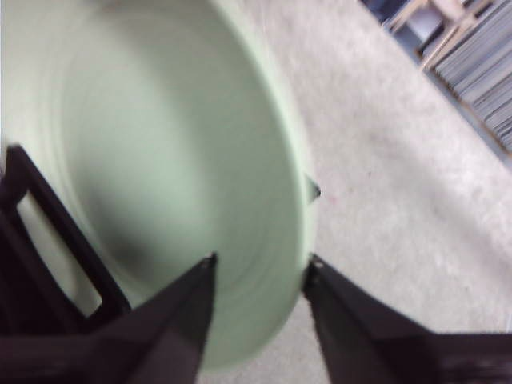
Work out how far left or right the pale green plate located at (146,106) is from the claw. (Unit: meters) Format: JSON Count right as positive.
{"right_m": -0.060}
